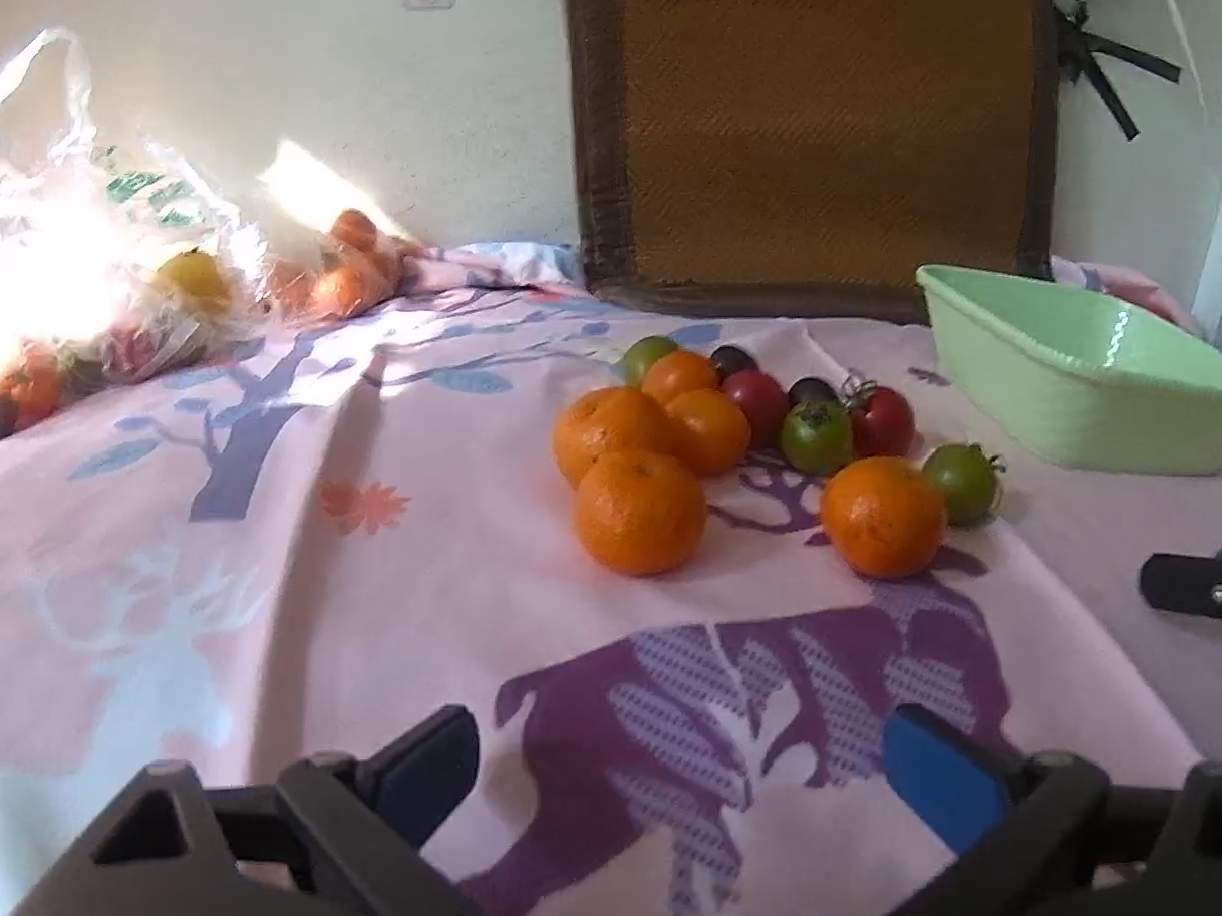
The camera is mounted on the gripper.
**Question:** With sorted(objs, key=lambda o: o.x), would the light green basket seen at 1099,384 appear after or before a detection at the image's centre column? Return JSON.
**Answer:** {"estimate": "after"}

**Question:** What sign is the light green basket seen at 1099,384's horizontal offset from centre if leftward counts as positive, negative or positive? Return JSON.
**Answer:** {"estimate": "negative"}

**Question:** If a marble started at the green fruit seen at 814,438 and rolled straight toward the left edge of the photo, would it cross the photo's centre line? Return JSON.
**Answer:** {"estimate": "yes"}

